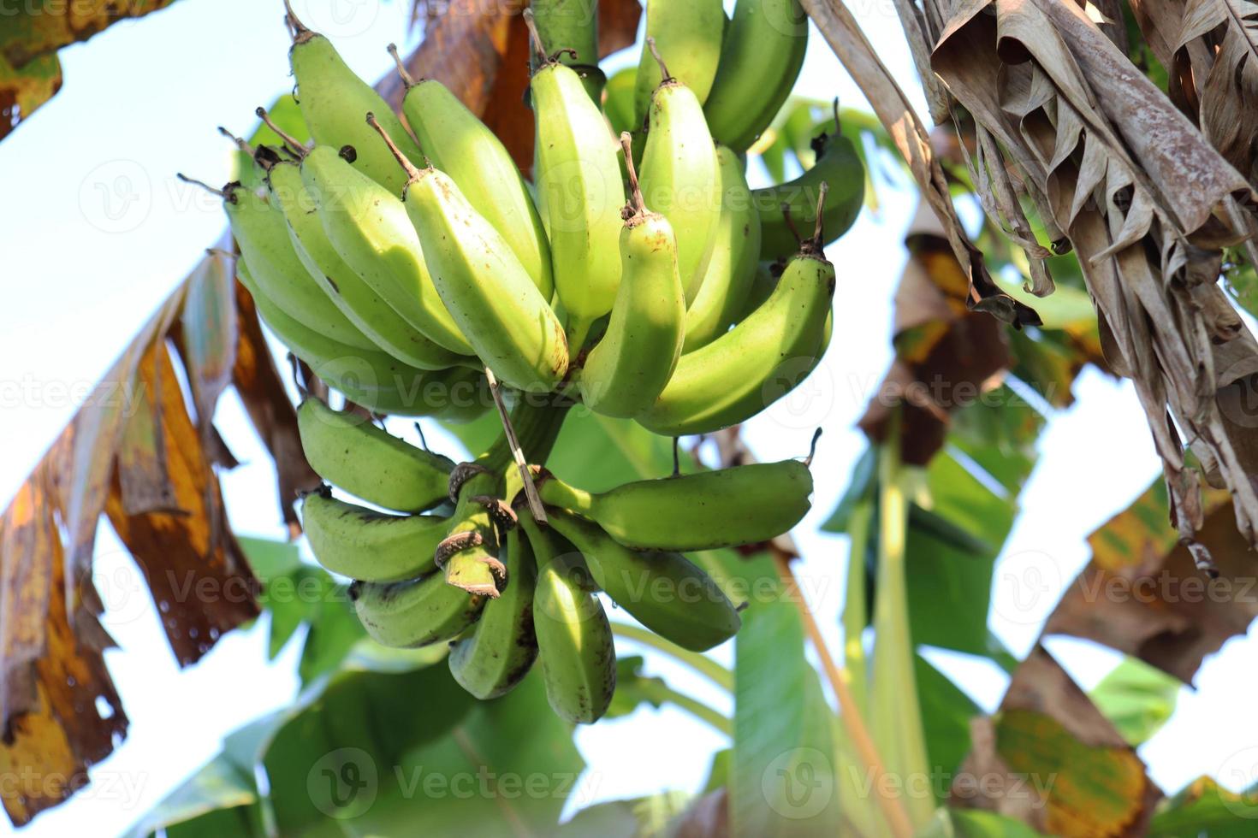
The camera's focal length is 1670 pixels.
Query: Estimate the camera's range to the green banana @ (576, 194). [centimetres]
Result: Roughly 76.6 centimeters from the viewpoint.
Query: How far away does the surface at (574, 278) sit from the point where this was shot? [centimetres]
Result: The camera is 77.1 centimeters from the surface at (574, 278).
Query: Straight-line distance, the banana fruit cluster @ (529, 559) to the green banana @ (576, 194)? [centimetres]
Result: Estimated: 17.6 centimeters.
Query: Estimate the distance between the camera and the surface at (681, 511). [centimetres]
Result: Depth: 76.9 centimeters.
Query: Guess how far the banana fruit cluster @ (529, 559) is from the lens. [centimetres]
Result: About 79.8 centimeters.
